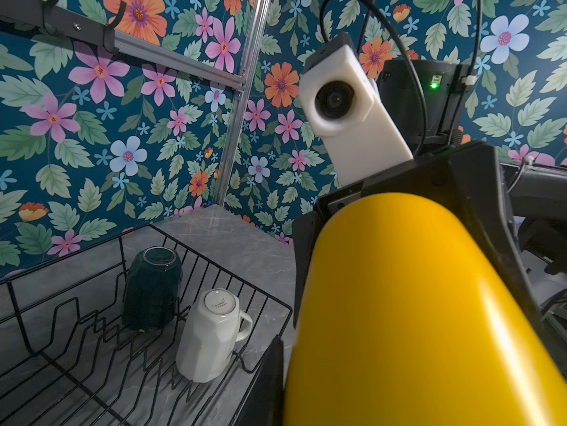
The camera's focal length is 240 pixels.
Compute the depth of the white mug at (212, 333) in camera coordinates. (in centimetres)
32.7

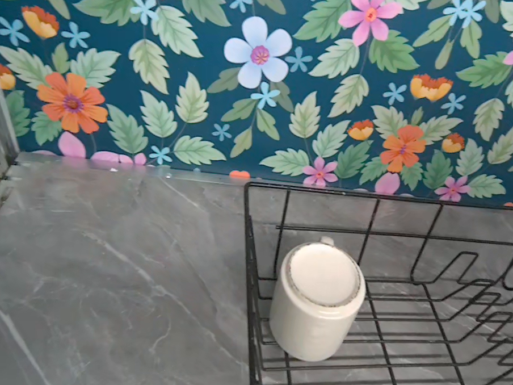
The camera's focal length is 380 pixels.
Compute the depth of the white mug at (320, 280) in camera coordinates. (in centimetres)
35.5

